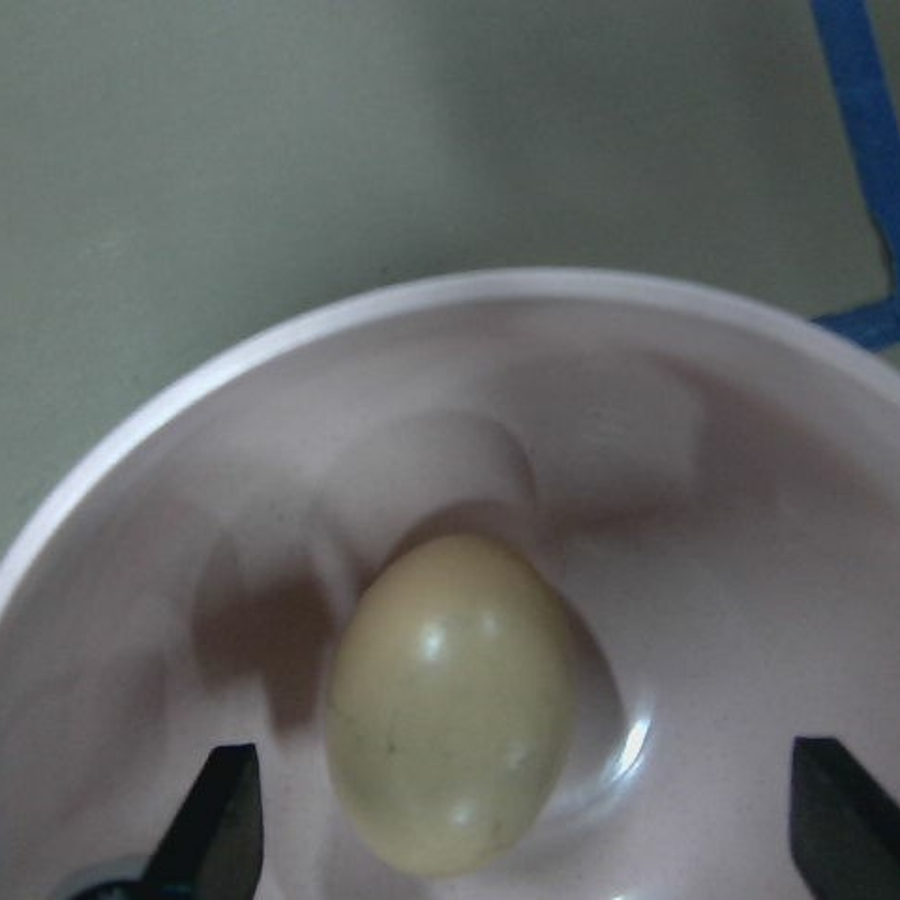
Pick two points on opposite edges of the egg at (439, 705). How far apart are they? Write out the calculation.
Real size ≈ 4.2 cm
Edges: (329, 705), (574, 705)
Size in the image = 574 - 329 = 245 px
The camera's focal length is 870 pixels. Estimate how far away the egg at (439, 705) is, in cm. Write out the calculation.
Distance from the camera = focal length * real size / size in the image = 870 * 4.2 / 245 = 14.9 cm
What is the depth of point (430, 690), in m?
0.141
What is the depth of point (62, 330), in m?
0.167
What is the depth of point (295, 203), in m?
0.164
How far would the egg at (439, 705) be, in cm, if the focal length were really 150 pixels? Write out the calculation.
Distance from the camera = focal length * real size / size in the image = 150 * 4.2 / 245 = 2.6 cm
